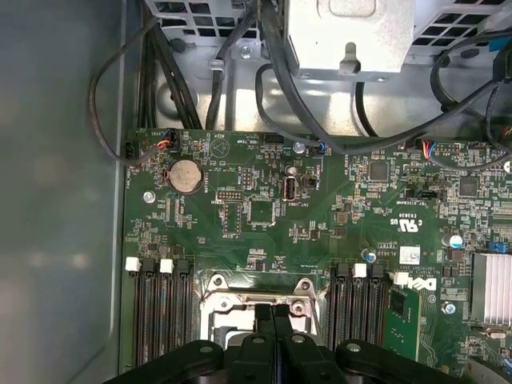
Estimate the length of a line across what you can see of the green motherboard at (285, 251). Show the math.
Actual size ≈ 22.5 cm
Edges: (123, 250), (473, 254)
Apparent size = sqrt((473 - 123)^2 + (254 - 250)^2) = 350 px
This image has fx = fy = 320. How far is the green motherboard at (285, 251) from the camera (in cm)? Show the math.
Depth = focal length * actual size / apparent size = 320 * 22.5 / 350 = 20.6 cm
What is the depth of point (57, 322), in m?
0.143
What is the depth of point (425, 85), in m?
0.216
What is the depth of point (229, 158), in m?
0.203
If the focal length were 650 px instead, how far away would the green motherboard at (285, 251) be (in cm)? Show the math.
Depth = focal length * actual size / apparent size = 650 * 22.5 / 350 = 41.8 cm
